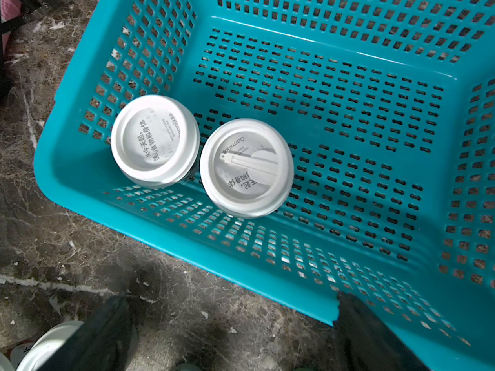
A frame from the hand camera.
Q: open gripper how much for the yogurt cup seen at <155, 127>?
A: About 0.070 metres.
